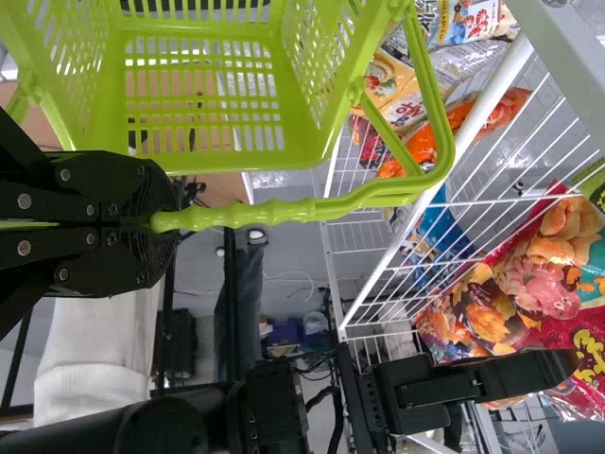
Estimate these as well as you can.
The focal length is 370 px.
Camera distance of point (522, 96)? Tell me briefly.

52.7 centimeters.

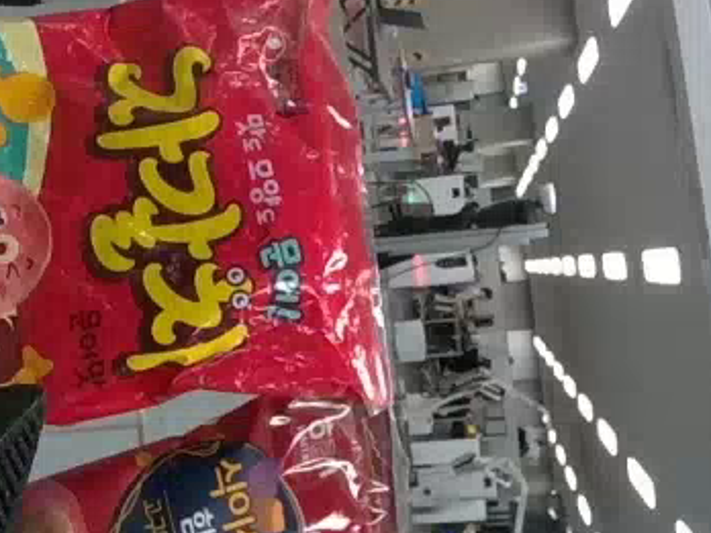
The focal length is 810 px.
Camera distance of the red bag @ (105, 215)? Tell me briefly.

28.9 centimeters.

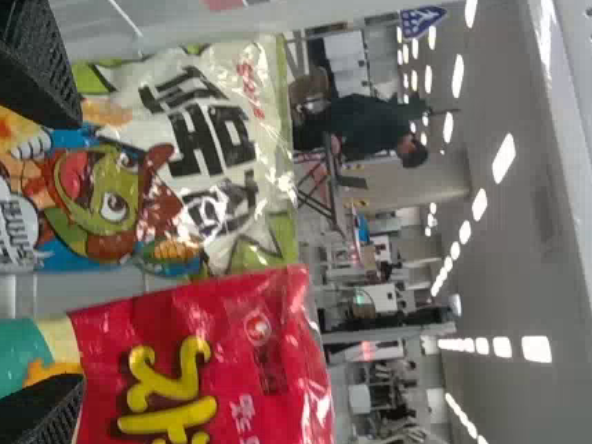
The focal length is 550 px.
Camera distance of point (551, 115)? Tell me briefly.

29.9 centimeters.

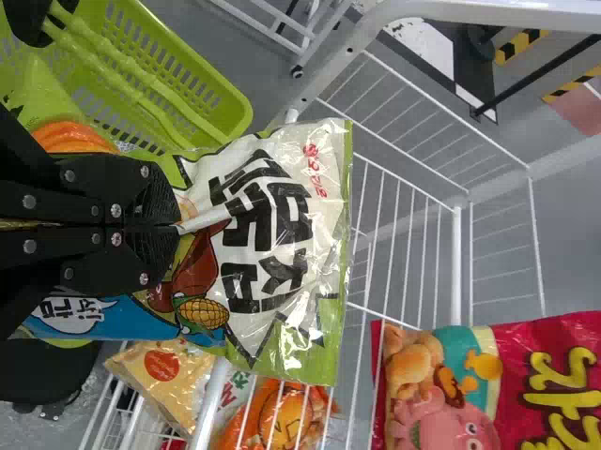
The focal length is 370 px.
Camera distance of point (577, 377)? Tell me briefly.

24.4 centimeters.

